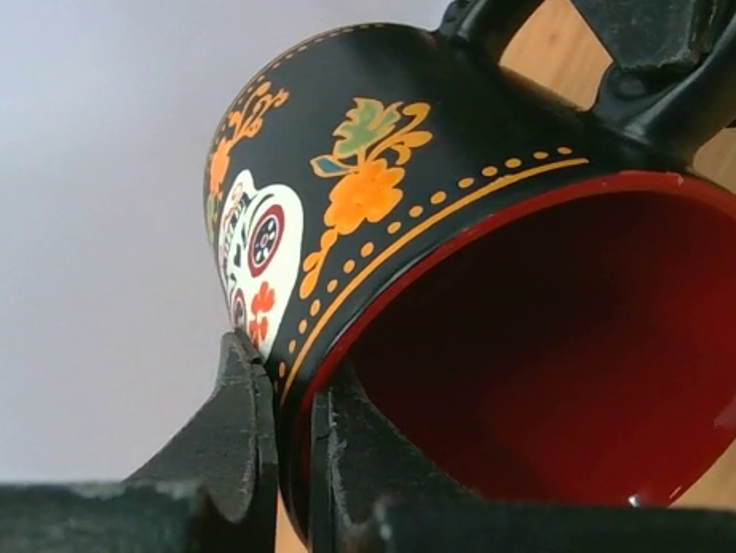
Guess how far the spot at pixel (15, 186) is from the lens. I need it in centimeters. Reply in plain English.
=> The spot at pixel (15, 186) lies at roughly 43.1 centimeters from the camera.
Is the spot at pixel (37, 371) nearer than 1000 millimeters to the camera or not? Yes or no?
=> yes
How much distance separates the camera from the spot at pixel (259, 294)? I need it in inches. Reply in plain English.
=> The distance between the lens and the spot at pixel (259, 294) is 5.3 inches.
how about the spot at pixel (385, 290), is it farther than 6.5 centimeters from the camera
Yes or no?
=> yes
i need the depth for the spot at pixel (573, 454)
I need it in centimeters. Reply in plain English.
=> Seen from the camera, the spot at pixel (573, 454) lies at a depth of 17.5 centimeters.
